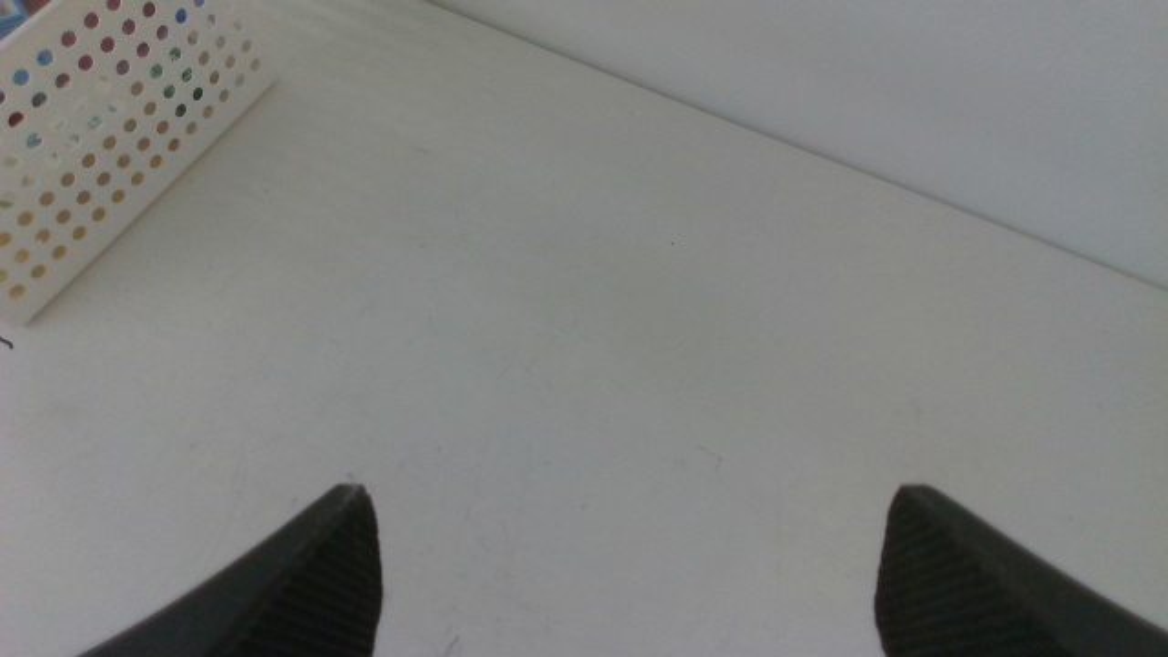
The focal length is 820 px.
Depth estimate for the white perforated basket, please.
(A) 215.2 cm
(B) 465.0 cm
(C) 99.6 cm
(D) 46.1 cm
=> D
